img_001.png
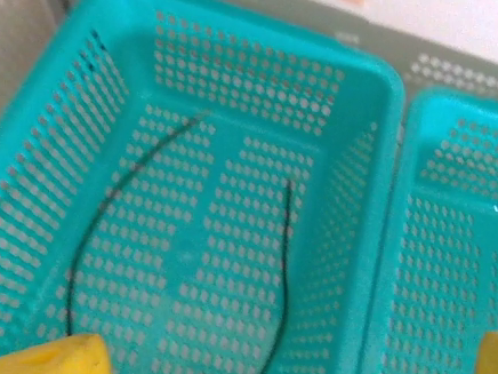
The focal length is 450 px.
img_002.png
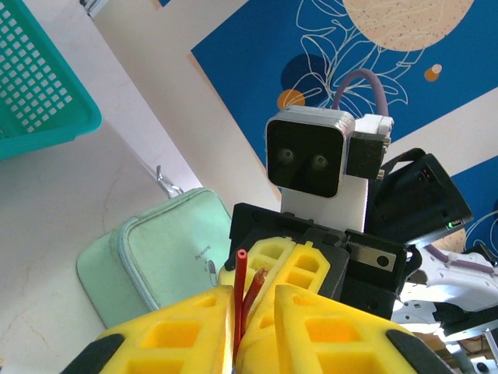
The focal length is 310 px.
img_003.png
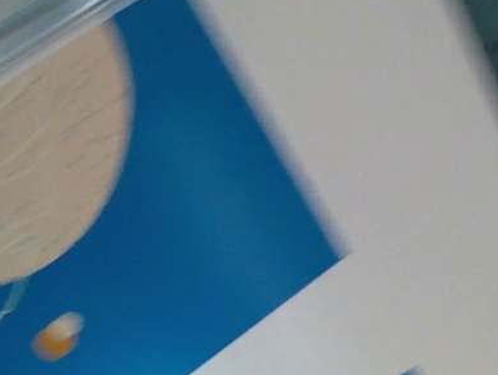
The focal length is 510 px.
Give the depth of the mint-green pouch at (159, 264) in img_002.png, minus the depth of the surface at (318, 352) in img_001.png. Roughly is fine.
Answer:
8 cm
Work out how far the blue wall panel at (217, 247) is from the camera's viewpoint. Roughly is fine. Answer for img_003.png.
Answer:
38 cm
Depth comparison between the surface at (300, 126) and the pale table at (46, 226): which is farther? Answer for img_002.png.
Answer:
the pale table at (46, 226)
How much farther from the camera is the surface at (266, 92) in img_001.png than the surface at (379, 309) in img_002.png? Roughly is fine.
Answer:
24 cm
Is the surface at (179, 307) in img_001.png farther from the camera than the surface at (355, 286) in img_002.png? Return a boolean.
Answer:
true
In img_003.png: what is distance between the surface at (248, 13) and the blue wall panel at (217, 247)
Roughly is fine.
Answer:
17 cm
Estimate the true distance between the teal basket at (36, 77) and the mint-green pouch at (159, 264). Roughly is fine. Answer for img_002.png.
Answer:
28 cm
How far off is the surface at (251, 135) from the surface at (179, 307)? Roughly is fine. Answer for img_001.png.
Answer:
17 cm
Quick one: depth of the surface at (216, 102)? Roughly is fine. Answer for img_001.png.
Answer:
43 cm
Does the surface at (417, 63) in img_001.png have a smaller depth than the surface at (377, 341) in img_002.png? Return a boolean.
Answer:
false
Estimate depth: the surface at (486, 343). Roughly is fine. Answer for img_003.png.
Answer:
47 cm
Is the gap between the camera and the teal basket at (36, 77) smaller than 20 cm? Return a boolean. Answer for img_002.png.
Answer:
false
